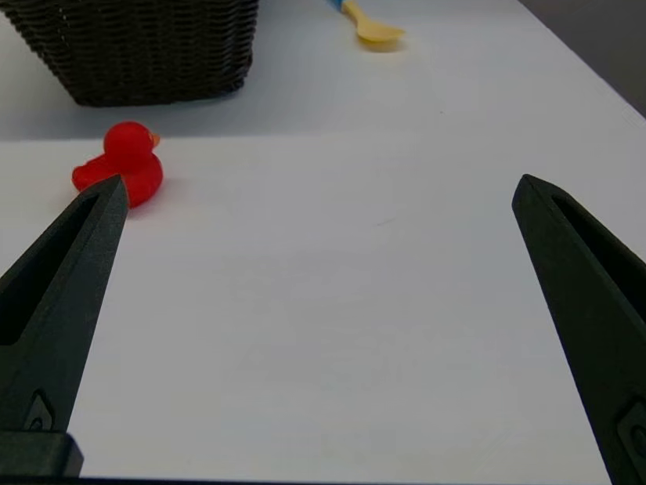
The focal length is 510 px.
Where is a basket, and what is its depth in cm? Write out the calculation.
Position in the image: (130, 23)
Opposite edges: (5, 17), (257, 17)
Span in pixels = 257 − 5 = 252 px
True span ≈ 16.2 cm
Distance = focal length × true span ÷ span in pixels = 510 × 16.2 ÷ 252 = 32.8 cm
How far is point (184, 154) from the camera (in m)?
0.325
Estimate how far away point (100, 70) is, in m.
0.349
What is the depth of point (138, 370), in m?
0.204
